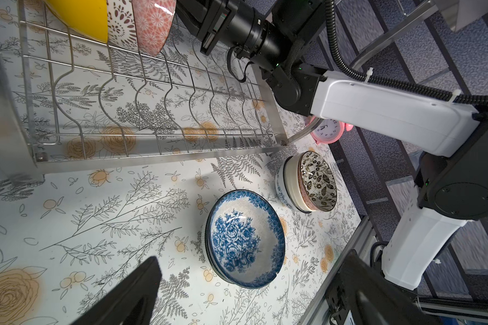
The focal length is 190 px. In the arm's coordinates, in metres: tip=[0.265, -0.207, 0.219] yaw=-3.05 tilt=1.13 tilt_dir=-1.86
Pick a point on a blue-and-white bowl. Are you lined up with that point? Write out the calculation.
Blue-and-white bowl: pixel (245, 241)
Going straight down, the gripper lands at: (147, 270)
Gap right in the image ≈ 0.124 m
Gap up in the image ≈ 0.038 m
Image right, in the arm's axes = (cos(yaw), sin(yaw)) = (cos(-3.05), sin(-3.05)) = (-0.996, -0.091)
Image up, in the arm's axes = (-sin(yaw), cos(yaw)) = (0.091, -0.996)
Move = gap right · image right + gap up · image up = 0.124 · (-0.996, -0.091) + 0.038 · (0.091, -0.996) = (-0.120, -0.049) m
Goal = tip + move = (0.265, -0.207) + (-0.120, -0.049) = (0.145, -0.256) m
Length of the move = √((-0.120)² + (-0.049)²) = 0.130 m
Lined up (within 0.02 m)? 0.130 ≥ 0.02, so no
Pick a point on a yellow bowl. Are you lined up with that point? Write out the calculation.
Yellow bowl: pixel (79, 8)
Going straight down, the gripper lands at: (147, 270)
Gap right in the image ≈ -0.146 m
Gap up in the image ≈ 0.217 m
Image right, in the arm's axes = (cos(yaw), sin(yaw)) = (cos(-3.05), sin(-3.05)) = (-0.996, -0.091)
Image up, in the arm's axes = (-sin(yaw), cos(yaw)) = (0.091, -0.996)
Move = gap right · image right + gap up · image up = -0.146 · (-0.996, -0.091) + 0.217 · (0.091, -0.996) = (0.165, -0.203) m
Goal = tip + move = (0.265, -0.207) + (0.165, -0.203) = (0.430, -0.410) m
Length of the move = √(0.165² + (-0.203)²) = 0.262 m
Lined up (within 0.02 m)? 0.262 ≥ 0.02, so no
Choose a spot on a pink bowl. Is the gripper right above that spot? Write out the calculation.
Pink bowl: pixel (153, 5)
Going straight down, the gripper lands at: (147, 270)
Gap right in the image ≈ -0.089 m, ignoring height (the point only appears right of the landing spot because of the viewpoint)
Gap up in the image ≈ 0.251 m
Image right, in the arm's axes = (cos(yaw), sin(yaw)) = (cos(-3.05), sin(-3.05)) = (-0.996, -0.091)
Image up, in the arm's axes = (-sin(yaw), cos(yaw)) = (0.091, -0.996)
Move = gap right · image right + gap up · image up = -0.089 · (-0.996, -0.091) + 0.251 · (0.091, -0.996) = (0.111, -0.242) m
Goal = tip + move = (0.265, -0.207) + (0.111, -0.242) = (0.376, -0.449) m
Length of the move = √(0.111² + (-0.242)²) = 0.266 m
Lined up (within 0.02 m)? 0.266 ≥ 0.02, so no
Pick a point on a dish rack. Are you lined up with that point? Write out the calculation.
Dish rack: pixel (81, 133)
Going straight down, the gripper lands at: (147, 270)
Gap right in the image ≈ -0.113 m
Gap up in the image ≈ 0.134 m
Image right, in the arm's axes = (cos(yaw), sin(yaw)) = (cos(-3.05), sin(-3.05)) = (-0.996, -0.091)
Image up, in the arm's axes = (-sin(yaw), cos(yaw)) = (0.091, -0.996)
Move = gap right · image right + gap up · image up = -0.113 · (-0.996, -0.091) + 0.134 · (0.091, -0.996) = (0.125, -0.123) m
Goal = tip + move = (0.265, -0.207) + (0.125, -0.123) = (0.390, -0.330) m
Length of the move = √(0.125² + (-0.123)²) = 0.175 m
Lined up (within 0.02 m)? 0.175 ≥ 0.02, so no
